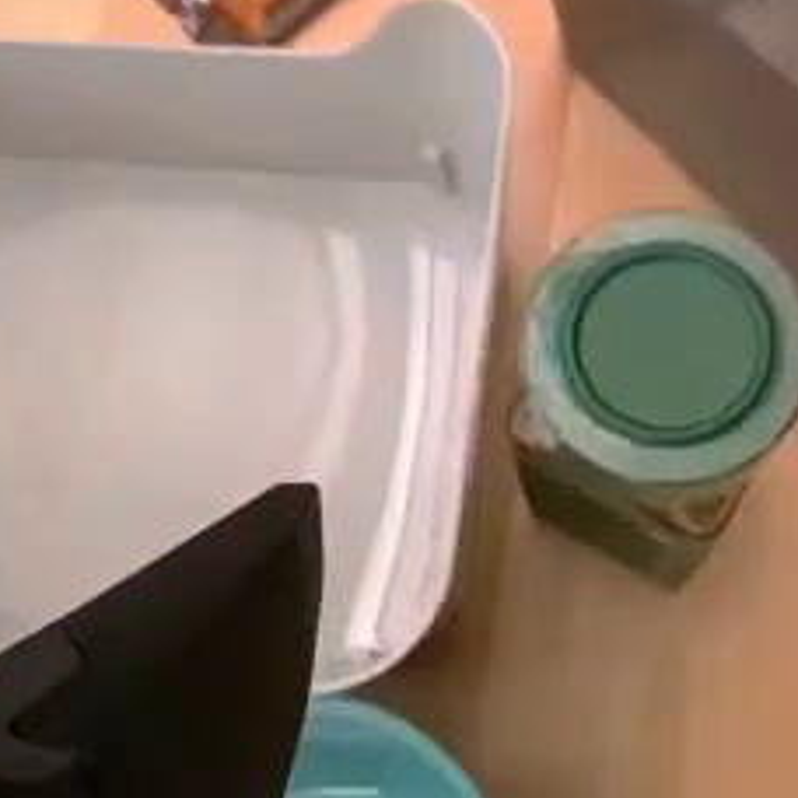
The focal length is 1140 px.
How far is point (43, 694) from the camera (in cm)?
6.6
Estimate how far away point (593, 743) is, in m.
0.257
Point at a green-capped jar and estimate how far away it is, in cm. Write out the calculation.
Pixel: (666, 323)
Edges: (530, 314), (773, 446)
Size in the image = √((773 − 530)² + (446 − 314)²) = 277 px
Real size ≈ 4.3 cm
Depth = focal length × real size ÷ size in the image = 1140 × 4.3 ÷ 277 = 17.7 cm
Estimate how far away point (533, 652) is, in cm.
26.4
